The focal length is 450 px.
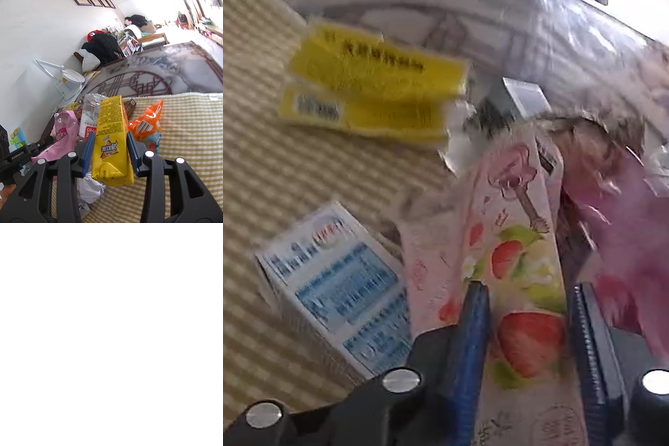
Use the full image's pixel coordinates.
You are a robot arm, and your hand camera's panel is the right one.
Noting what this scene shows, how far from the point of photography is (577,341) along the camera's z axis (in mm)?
97

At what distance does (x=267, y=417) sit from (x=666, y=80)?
0.631 metres

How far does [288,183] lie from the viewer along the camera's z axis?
252mm

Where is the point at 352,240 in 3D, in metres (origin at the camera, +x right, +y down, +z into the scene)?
(-0.043, 0.008, 0.203)

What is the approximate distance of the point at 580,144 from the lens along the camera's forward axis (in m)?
0.190

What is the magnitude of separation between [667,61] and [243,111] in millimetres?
604

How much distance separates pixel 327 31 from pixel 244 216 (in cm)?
13.2

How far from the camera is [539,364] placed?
0.356 feet

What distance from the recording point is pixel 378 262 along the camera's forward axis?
20.1 centimetres

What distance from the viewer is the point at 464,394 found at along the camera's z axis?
8.1 cm

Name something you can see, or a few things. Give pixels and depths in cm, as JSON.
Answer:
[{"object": "blue-white carton", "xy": [339, 280], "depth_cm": 19.0}, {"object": "pink strawberry Pocky box", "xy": [523, 353], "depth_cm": 11.1}]

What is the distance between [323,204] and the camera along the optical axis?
0.254m

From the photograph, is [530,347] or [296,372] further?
[296,372]

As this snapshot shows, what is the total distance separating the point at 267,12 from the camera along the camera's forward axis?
0.324 metres

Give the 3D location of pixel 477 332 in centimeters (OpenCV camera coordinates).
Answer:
(0.7, 2.4, 9.9)

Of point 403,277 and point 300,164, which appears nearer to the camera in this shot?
point 403,277

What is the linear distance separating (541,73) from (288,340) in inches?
13.90

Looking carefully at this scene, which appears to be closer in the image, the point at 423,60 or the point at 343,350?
the point at 343,350
